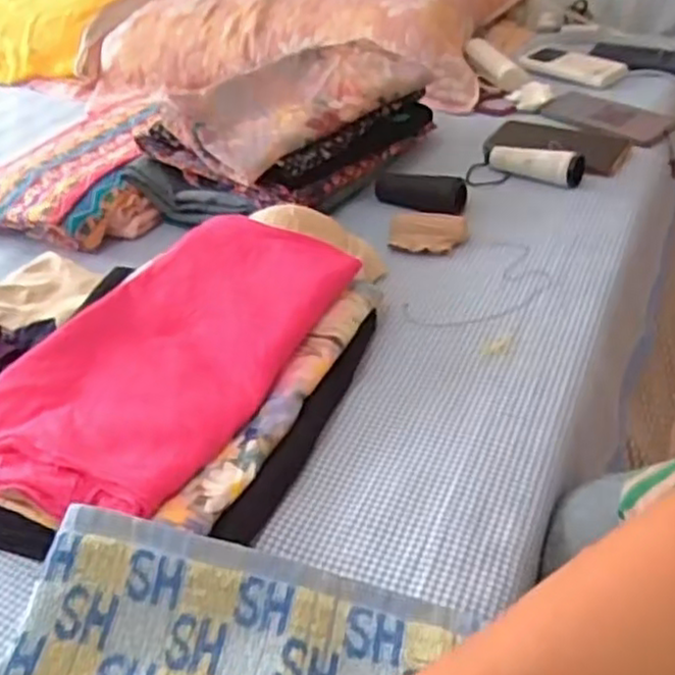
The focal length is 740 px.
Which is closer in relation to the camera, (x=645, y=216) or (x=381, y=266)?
(x=381, y=266)

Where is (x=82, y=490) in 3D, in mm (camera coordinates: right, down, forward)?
(-164, 97, 486)

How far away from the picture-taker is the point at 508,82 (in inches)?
40.67

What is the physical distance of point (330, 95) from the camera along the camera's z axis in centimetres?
83.8

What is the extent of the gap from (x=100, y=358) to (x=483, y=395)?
0.31 m

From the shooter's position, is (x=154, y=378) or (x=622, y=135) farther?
(x=622, y=135)

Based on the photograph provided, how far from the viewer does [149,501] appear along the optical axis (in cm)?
48.1

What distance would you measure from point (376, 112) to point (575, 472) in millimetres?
481

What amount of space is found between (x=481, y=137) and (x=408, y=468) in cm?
55.6

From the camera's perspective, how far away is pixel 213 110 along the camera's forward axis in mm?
845

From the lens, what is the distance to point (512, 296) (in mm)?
693

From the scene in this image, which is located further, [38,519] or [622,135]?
[622,135]

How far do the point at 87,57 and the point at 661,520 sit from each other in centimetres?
123.5

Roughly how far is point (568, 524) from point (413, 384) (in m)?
0.16

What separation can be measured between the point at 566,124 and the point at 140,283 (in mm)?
593

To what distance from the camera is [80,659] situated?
16.99 inches

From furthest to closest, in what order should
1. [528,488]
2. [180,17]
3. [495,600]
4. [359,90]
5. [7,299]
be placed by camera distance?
[180,17]
[359,90]
[7,299]
[528,488]
[495,600]

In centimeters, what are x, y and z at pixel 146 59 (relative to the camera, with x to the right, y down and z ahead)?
(-32.4, -47.0, 121.4)

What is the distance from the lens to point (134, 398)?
1.836ft

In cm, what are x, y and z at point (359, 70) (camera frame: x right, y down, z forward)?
(2.7, -32.5, 87.6)

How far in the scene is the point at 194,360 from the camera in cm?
59.5

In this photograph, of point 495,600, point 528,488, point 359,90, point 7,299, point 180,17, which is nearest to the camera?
point 495,600

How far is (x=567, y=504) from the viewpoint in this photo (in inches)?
20.56
